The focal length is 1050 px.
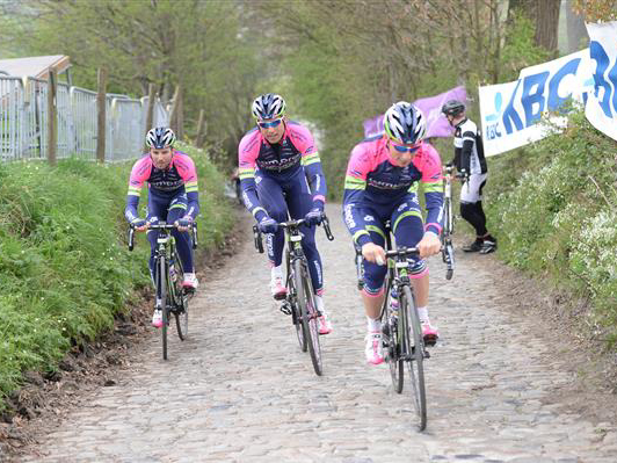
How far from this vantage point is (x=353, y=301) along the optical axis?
40.3ft

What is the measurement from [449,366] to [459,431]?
2003mm

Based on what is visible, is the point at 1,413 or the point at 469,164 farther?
the point at 469,164

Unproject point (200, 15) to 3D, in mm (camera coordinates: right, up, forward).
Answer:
(-4725, 9399, 45660)

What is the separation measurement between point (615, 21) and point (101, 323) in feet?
18.9

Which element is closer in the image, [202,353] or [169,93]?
[202,353]

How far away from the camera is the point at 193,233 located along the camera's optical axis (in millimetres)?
9971

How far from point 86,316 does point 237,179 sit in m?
36.5

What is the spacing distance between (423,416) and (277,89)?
194 feet

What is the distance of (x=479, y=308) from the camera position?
37.4 ft

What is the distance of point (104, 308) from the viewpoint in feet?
33.9

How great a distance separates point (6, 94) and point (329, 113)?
38627 millimetres

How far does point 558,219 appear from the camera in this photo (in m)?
11.8

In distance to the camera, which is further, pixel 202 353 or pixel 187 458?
pixel 202 353

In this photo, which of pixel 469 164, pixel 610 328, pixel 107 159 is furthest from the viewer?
pixel 107 159

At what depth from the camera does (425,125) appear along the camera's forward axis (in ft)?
23.6

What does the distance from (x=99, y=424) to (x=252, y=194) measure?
8.68 feet

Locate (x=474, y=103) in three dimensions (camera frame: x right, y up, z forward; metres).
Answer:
(3.83, 2.93, 24.18)

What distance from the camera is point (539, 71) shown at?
15.4 m

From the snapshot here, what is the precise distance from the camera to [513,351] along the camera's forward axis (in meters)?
9.11

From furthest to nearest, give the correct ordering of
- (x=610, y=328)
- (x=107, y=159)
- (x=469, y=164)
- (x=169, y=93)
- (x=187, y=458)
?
(x=169, y=93), (x=107, y=159), (x=469, y=164), (x=610, y=328), (x=187, y=458)

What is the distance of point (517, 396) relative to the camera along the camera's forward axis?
7.50 m

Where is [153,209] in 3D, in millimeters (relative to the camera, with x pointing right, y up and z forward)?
(-1541, 219, 10426)
